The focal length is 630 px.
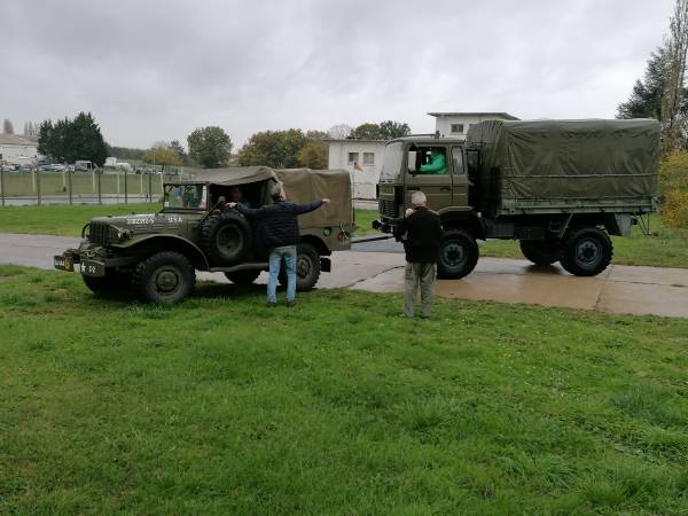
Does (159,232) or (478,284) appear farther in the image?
(478,284)

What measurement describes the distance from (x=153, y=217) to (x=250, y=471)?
5.74m

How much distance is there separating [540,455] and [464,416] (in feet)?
2.24

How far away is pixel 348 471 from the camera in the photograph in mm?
3693

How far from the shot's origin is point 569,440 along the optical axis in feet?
13.8

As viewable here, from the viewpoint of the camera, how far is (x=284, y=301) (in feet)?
29.3

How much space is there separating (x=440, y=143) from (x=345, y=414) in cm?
777

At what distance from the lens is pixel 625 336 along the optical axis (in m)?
7.16

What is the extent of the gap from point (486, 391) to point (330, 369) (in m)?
1.35

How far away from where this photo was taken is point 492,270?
42.0 feet

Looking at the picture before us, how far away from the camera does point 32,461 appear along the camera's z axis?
3754 mm

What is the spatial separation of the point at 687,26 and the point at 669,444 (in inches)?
1793

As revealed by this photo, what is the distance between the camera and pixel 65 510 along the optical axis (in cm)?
323

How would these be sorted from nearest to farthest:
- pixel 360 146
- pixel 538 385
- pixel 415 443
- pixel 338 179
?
pixel 415 443
pixel 538 385
pixel 338 179
pixel 360 146

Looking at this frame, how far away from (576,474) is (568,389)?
1.61 meters

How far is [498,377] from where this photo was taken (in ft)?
17.8

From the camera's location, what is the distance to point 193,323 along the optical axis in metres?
7.23

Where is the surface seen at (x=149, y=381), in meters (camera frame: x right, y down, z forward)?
(-1.60, 1.02, 5.19)

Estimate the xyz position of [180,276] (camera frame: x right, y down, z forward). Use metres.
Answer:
(-2.19, 0.25, 8.45)

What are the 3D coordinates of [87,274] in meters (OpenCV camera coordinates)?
(-3.38, 0.22, 8.29)

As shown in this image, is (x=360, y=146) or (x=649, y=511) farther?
(x=360, y=146)

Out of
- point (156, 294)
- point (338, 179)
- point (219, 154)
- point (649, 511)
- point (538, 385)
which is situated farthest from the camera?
point (219, 154)

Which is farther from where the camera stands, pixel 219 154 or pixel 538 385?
pixel 219 154
